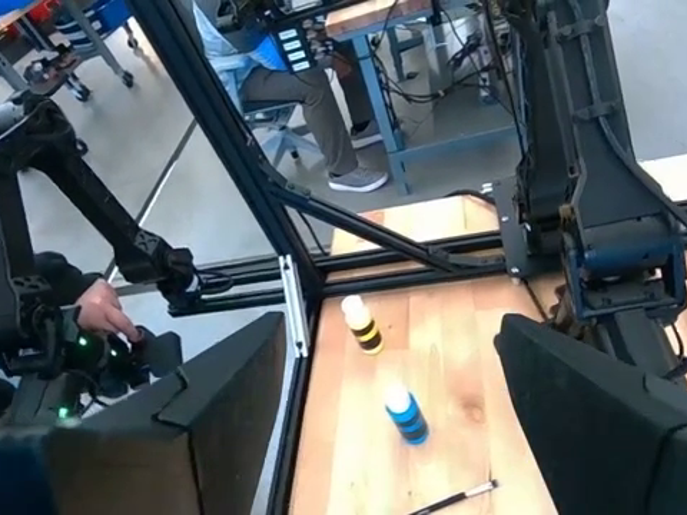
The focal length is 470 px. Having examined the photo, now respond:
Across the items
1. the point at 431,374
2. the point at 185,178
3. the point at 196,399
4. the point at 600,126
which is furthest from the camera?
the point at 185,178

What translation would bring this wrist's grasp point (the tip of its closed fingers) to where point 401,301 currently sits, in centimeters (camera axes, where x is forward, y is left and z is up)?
(59.3, -7.5, -4.8)

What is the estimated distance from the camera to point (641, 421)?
6.1cm

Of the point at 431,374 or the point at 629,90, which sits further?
the point at 629,90

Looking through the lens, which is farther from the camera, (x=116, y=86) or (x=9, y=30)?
(x=116, y=86)

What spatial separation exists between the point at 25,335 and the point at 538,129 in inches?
22.29

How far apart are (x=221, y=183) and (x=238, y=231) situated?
21.14 inches

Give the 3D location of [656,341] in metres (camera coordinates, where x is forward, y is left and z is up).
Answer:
(0.329, -0.226, -0.060)

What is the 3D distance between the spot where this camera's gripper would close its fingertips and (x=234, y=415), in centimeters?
4.7

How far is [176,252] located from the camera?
2.548ft

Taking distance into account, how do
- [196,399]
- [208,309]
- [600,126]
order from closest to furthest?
[196,399], [600,126], [208,309]

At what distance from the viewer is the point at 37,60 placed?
3834 mm

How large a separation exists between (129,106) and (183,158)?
1.552m

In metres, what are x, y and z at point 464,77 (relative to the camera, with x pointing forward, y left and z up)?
(2.226, -0.587, 0.870)

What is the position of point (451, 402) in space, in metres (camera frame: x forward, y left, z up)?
(0.569, -0.133, -0.178)

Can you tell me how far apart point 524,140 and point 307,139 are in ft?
7.292

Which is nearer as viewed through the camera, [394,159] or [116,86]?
[394,159]

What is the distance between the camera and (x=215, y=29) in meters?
1.647

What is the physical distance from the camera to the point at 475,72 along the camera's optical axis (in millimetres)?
2232

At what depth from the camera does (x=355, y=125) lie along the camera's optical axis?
232.3 centimetres

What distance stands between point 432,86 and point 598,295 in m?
2.186

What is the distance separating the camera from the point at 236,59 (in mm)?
1807

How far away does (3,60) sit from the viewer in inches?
134.66

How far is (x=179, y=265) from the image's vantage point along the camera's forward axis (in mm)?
781

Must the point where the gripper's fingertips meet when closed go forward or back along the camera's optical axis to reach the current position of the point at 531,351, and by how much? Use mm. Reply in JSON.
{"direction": "back", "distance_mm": 20}

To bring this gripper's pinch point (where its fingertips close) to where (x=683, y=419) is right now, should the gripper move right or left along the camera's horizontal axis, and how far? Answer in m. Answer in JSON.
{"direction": "right", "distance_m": 0.031}

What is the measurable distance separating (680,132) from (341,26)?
1.469 metres
